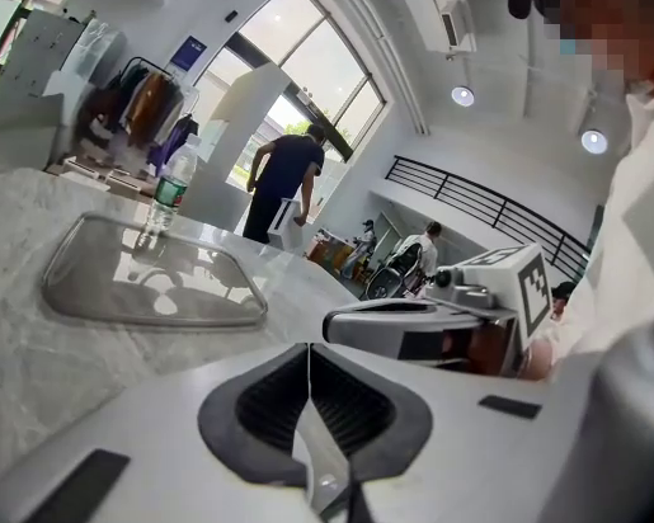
Between the spot at <445, 328> and the spot at <414, 85>, the nearer to the camera turns out to be the spot at <445, 328>.
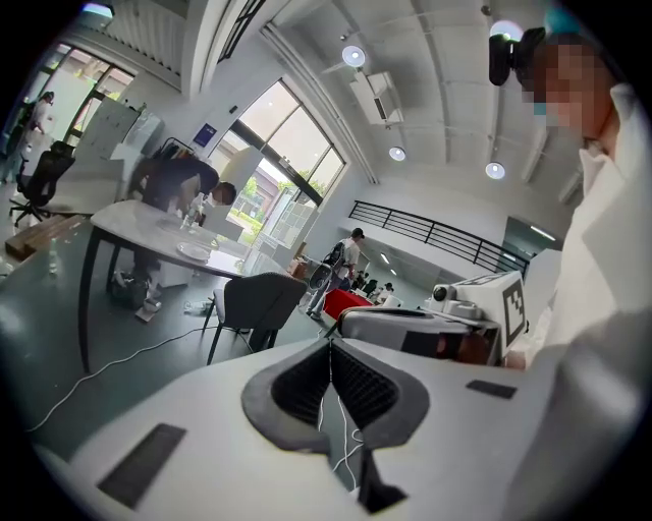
Between the spot at <444, 296> and the spot at <408, 328>, the nearer to the camera turns out to be the spot at <408, 328>.
